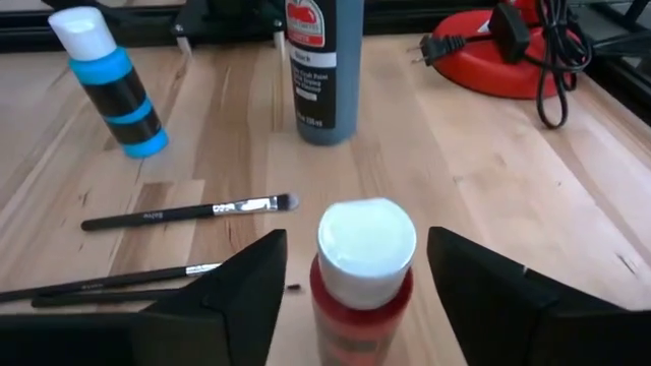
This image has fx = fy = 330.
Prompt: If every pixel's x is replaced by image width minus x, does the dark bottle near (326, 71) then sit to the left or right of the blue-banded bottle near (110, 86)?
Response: Left

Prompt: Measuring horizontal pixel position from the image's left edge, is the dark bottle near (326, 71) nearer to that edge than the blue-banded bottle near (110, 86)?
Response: No

